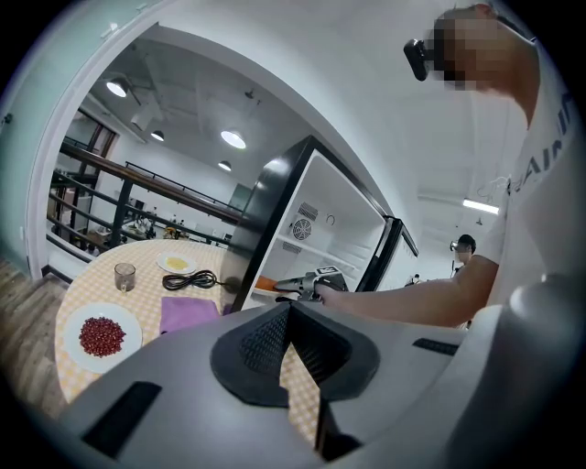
> How far away from the viewer does the point at (199, 290) sit? [meters]
Judging by eye, the point at (199, 290) is 0.34 meters from the camera.
> How far away from the viewer does the point at (374, 259) sit? [meters]
Judging by eye, the point at (374, 259) is 0.43 meters from the camera.
> How far away from the viewer does the point at (186, 144) sit? [meters]
Judging by eye, the point at (186, 144) is 3.04 meters from the camera.
> How far away from the viewer does the point at (188, 176) sit? [meters]
Judging by eye, the point at (188, 176) is 3.53 meters from the camera.
> How far away from the viewer does the point at (244, 241) sit? [meters]
Judging by eye, the point at (244, 241) is 0.33 meters from the camera.
> How far away from the viewer does the point at (203, 176) sit? [meters]
Judging by eye, the point at (203, 176) is 3.76 meters from the camera.
> what depth is the point at (187, 158) at
[meters]
The estimated depth of the point at (187, 158) from the camera is 3.34 meters.
